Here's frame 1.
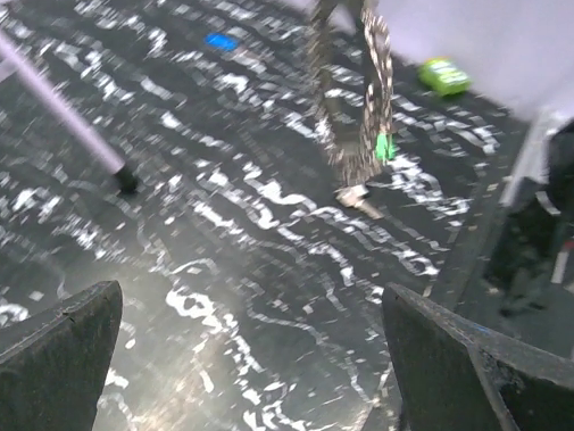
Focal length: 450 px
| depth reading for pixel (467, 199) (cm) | 57 |
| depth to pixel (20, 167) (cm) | 46 |
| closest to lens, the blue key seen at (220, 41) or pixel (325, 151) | pixel (325, 151) |
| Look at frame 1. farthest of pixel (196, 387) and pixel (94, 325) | pixel (196, 387) |
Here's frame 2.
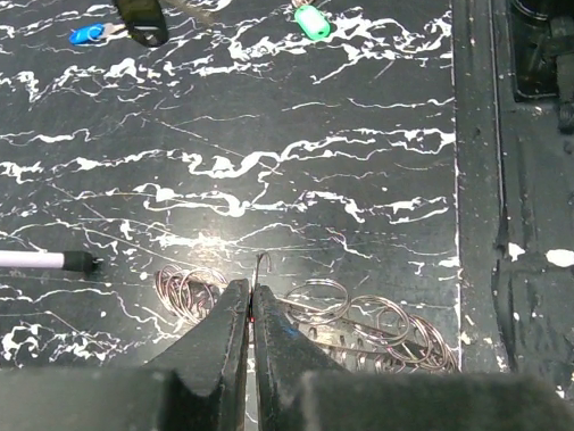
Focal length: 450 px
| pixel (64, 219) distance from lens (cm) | 44 |
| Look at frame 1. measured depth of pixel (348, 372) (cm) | 39 |
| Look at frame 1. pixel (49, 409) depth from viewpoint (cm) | 9 |
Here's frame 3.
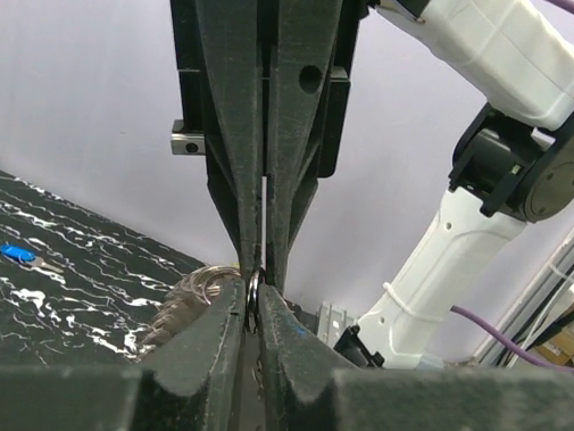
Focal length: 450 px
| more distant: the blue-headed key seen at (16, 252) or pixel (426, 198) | pixel (426, 198) |
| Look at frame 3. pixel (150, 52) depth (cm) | 72 |
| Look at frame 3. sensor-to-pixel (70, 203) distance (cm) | 78 |
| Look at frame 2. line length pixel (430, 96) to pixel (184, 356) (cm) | 36 |
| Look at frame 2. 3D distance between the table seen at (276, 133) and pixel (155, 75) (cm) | 17 |
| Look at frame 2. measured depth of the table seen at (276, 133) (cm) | 41 |
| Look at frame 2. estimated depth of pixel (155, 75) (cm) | 49 |
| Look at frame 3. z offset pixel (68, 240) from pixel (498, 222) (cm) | 27 |
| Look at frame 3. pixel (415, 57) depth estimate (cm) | 67 |
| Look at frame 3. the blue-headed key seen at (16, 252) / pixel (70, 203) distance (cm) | 20 |
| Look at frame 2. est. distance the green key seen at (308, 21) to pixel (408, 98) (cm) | 14 |
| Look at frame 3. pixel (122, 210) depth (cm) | 82 |
